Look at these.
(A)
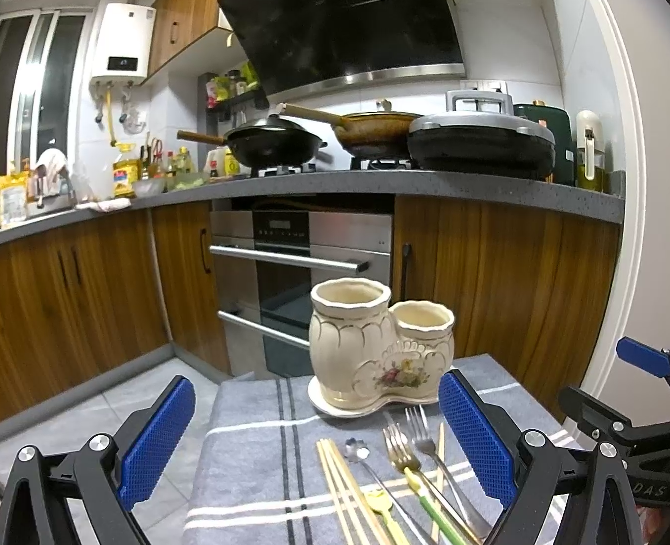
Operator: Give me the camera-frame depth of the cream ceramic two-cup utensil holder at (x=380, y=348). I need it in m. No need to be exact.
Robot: Approximately 0.30 metres
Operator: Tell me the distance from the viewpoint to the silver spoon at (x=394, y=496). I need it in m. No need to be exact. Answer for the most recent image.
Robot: Approximately 0.22 metres
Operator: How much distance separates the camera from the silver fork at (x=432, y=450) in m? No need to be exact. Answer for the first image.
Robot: Approximately 0.28 metres
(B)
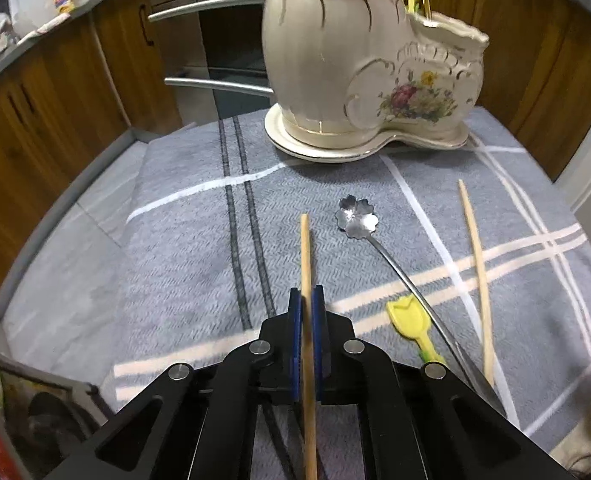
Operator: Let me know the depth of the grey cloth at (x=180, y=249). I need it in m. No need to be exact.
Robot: Approximately 0.16 metres
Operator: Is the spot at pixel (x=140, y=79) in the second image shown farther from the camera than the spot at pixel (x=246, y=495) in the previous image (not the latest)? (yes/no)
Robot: Yes
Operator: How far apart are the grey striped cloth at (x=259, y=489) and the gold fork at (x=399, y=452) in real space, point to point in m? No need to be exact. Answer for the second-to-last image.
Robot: Approximately 0.15 metres
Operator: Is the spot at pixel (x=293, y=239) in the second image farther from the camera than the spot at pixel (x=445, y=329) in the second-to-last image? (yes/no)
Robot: No
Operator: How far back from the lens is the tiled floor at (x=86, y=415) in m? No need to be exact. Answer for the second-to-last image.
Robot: Approximately 0.81 metres
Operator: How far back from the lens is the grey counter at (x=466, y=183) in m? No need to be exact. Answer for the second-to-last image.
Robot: Approximately 0.46 metres
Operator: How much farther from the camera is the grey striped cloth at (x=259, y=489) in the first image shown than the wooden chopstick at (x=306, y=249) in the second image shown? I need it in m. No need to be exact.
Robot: 0.08 metres
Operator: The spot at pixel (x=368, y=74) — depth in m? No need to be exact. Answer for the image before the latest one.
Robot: Approximately 0.98 metres
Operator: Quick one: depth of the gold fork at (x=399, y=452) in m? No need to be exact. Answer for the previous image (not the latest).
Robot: Approximately 0.28 metres
